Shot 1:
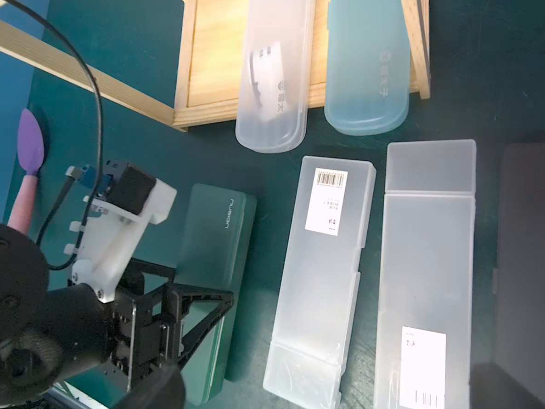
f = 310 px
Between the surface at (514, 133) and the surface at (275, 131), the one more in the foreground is the surface at (514, 133).
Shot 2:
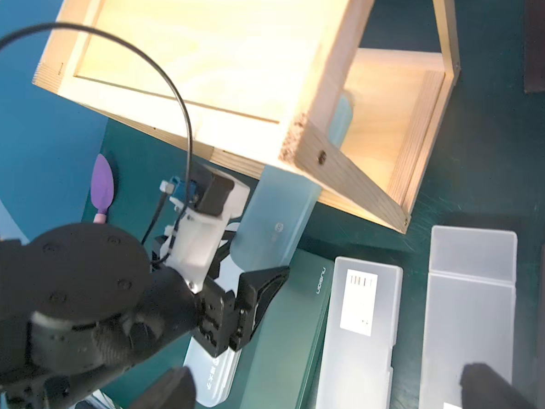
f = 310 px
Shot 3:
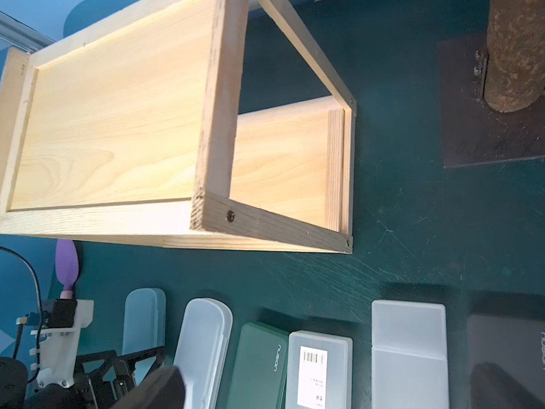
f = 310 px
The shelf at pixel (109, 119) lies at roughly 27 cm from the camera.
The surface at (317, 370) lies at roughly 33 cm from the camera.
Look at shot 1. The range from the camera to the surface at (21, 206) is 57 cm.
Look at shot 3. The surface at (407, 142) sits 34 cm from the camera.
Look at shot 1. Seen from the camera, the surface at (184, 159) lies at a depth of 42 cm.
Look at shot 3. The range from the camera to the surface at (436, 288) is 29 cm.
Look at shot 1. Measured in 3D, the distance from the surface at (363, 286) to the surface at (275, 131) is 16 cm.
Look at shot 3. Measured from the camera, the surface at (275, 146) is 42 cm away.
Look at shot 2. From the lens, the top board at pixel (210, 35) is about 21 cm away.
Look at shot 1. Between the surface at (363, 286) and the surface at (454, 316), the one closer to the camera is the surface at (454, 316).
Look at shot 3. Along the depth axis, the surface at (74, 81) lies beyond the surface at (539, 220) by 6 cm.
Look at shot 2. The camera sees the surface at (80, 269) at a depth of 17 cm.
